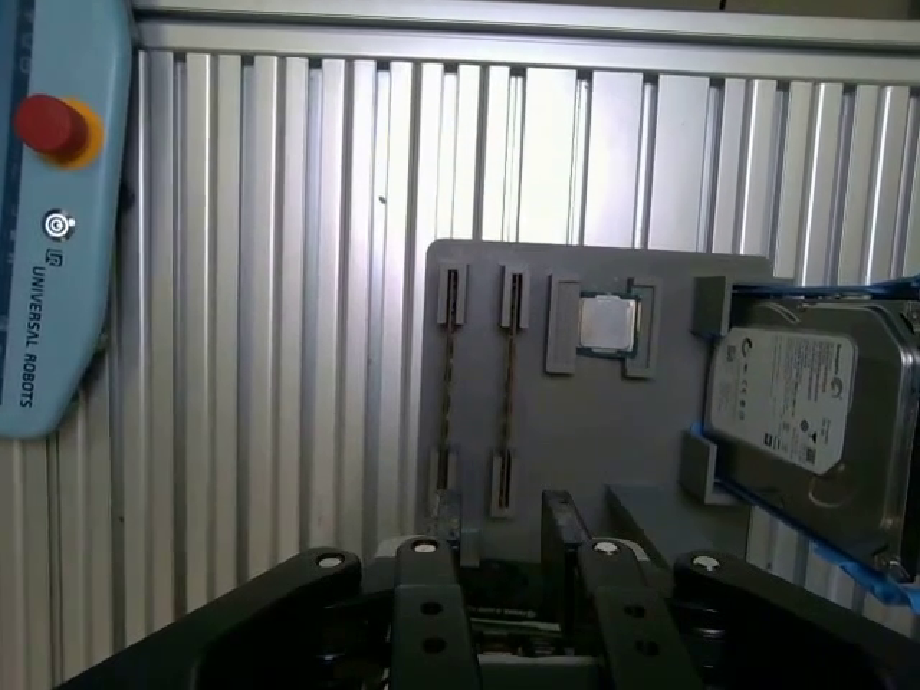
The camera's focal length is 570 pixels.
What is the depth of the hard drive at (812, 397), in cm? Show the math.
True span ~ 10.2 cm
Edge pixels: (812, 298), (812, 535)
Span in the image = 535 - 298 = 237 px
Distance from the camera = focal length * true span / span in the image = 570 * 10.2 / 237 = 24.5 cm
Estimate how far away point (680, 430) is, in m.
0.34
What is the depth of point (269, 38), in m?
0.33
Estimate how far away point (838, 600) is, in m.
0.36
